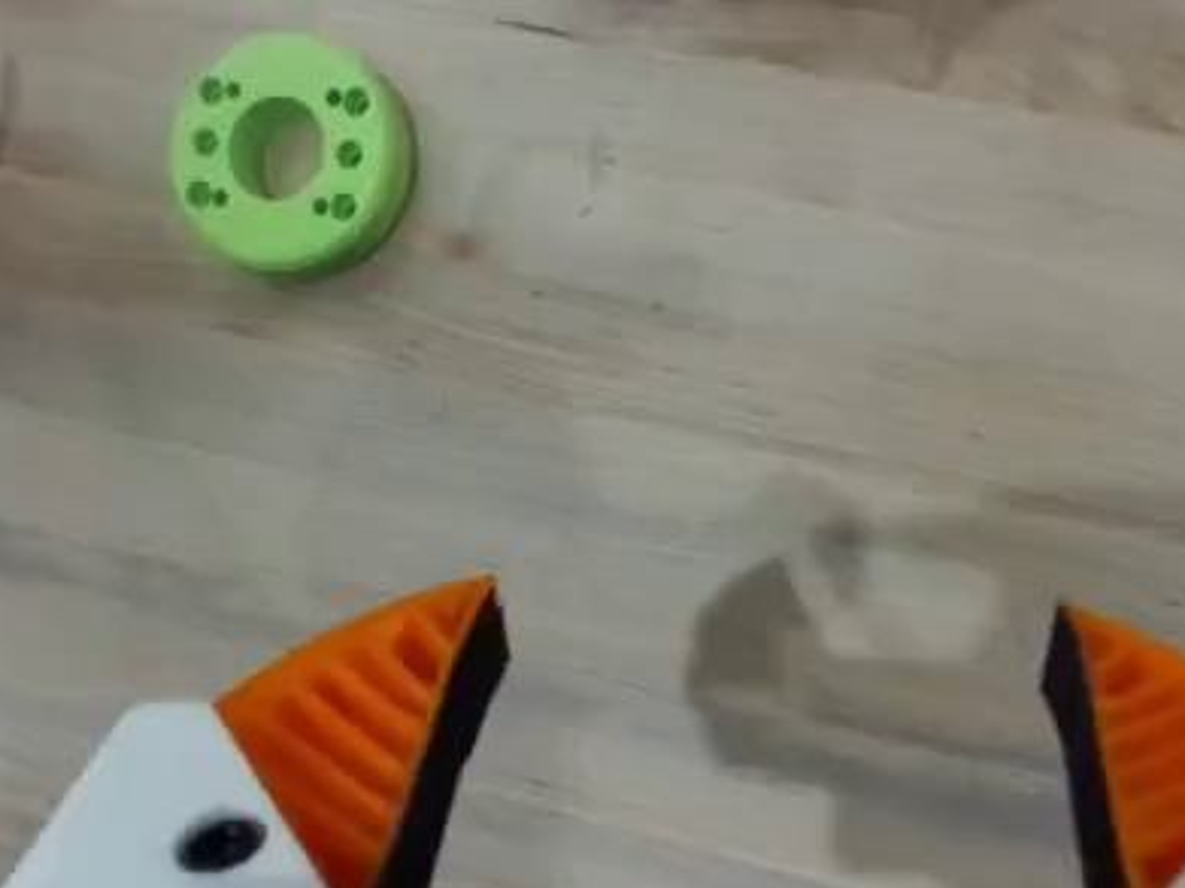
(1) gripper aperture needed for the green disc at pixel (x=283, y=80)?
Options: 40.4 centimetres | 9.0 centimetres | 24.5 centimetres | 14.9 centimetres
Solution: 9.0 centimetres
